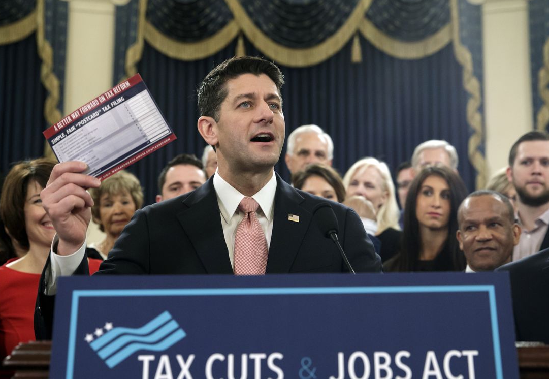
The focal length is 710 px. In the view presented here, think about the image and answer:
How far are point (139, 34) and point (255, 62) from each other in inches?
236

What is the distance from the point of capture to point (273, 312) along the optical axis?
3.78 ft

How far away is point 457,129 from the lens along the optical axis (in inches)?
298

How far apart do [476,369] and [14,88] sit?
7.29 m

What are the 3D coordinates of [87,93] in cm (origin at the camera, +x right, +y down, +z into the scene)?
(-199, -103, 759)

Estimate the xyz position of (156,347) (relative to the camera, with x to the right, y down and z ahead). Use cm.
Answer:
(-19, 25, 113)

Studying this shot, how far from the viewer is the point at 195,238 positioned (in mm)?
1779

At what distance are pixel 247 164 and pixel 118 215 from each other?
177 centimetres

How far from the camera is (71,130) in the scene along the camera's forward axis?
1.71 m

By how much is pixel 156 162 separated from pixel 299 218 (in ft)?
19.7

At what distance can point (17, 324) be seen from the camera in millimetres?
2347

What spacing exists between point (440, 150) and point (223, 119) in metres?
2.78

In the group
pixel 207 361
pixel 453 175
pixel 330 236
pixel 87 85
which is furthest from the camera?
pixel 87 85

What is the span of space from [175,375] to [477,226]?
2091mm

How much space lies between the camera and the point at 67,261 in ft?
5.60

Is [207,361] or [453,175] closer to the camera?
[207,361]

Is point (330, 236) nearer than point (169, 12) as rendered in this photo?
Yes

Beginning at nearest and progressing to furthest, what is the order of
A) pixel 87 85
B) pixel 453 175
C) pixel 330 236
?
pixel 330 236, pixel 453 175, pixel 87 85

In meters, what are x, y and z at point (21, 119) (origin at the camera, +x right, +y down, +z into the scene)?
(-2.68, -0.75, 7.55)

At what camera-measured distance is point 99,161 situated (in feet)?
5.62

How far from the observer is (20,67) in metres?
7.60

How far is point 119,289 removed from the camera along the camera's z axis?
1159 mm

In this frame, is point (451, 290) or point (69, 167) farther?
point (69, 167)
